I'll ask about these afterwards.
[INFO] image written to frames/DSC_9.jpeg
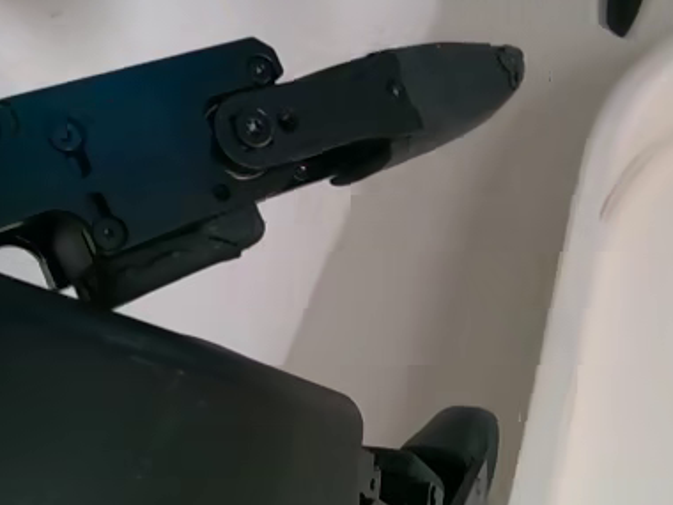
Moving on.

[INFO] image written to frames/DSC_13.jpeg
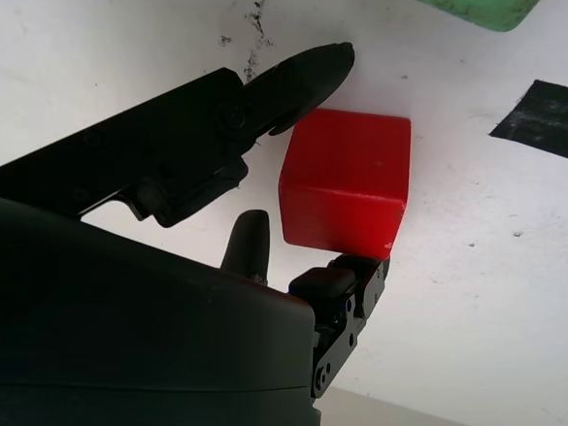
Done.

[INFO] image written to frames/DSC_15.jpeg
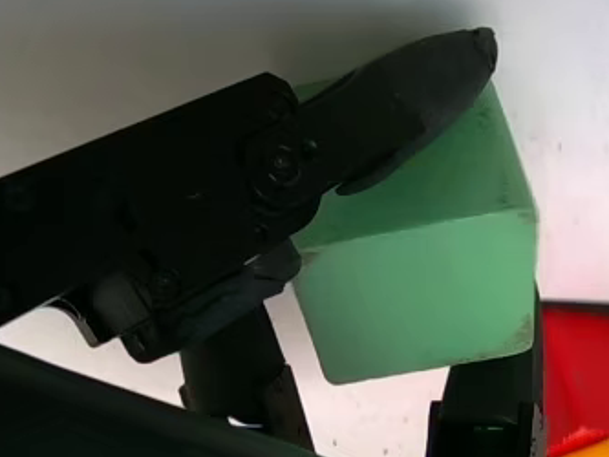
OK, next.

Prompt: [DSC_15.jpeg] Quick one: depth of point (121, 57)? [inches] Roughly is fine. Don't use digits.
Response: six inches

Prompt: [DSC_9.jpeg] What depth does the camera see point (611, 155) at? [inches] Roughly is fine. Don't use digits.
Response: twenty-seven inches

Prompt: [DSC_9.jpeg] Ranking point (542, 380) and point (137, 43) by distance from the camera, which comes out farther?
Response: point (542, 380)

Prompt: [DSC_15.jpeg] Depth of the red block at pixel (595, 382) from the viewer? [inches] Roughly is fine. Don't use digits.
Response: nine inches

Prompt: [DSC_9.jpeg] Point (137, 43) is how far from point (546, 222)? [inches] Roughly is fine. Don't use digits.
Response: twenty inches

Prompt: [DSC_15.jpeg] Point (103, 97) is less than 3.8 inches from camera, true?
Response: no

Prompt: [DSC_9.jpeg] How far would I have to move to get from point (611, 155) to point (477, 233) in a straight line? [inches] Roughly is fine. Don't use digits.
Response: seven inches

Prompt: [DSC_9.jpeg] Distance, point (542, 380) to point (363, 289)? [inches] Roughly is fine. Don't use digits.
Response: eleven inches

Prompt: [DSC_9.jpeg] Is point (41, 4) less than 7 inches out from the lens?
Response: no

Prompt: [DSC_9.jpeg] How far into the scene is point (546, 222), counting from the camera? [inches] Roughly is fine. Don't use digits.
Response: thirty-one inches

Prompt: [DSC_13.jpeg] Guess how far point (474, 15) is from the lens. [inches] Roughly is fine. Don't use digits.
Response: three inches

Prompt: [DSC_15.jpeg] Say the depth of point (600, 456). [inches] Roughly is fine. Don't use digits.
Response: nine inches

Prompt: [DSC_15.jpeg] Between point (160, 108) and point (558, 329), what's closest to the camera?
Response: point (160, 108)

